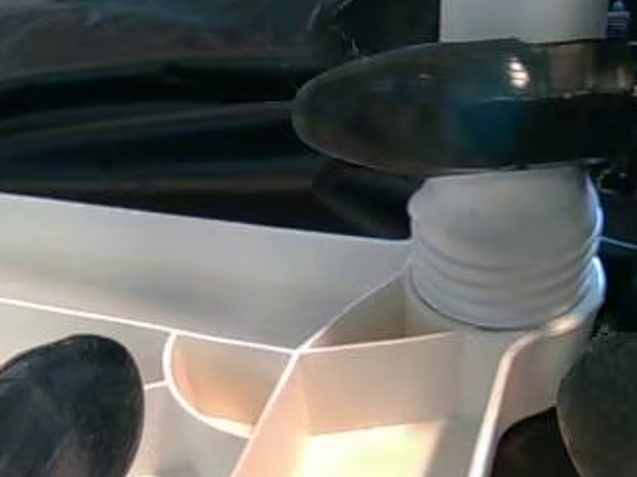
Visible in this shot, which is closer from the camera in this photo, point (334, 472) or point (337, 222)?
point (334, 472)

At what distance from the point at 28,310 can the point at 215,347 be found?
6.1 centimetres

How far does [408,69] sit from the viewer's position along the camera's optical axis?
0.555ft

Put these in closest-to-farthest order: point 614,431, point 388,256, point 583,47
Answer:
point 614,431 → point 583,47 → point 388,256

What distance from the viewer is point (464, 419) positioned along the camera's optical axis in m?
0.210

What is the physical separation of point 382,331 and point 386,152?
6.3cm

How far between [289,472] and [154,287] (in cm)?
9.4

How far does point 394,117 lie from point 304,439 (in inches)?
3.43

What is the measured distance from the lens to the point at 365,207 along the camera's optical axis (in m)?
0.305

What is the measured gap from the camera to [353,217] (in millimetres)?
306

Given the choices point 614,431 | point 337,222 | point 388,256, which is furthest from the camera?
point 337,222

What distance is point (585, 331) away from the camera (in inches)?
8.53

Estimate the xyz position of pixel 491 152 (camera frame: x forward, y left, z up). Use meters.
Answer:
(0.170, -0.036, 0.018)

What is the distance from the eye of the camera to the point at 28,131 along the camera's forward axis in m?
0.357

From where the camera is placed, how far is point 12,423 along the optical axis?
0.230ft

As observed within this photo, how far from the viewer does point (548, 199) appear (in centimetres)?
19.7

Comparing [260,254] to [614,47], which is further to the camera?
[260,254]

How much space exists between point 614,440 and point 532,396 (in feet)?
0.432

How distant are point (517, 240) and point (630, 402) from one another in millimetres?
116

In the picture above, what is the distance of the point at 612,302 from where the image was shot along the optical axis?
22.8 cm

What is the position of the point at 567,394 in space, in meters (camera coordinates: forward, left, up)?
(0.101, -0.032, -0.020)

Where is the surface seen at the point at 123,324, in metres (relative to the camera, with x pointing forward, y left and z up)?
(0.214, 0.053, -0.024)

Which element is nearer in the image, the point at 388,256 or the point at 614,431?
the point at 614,431
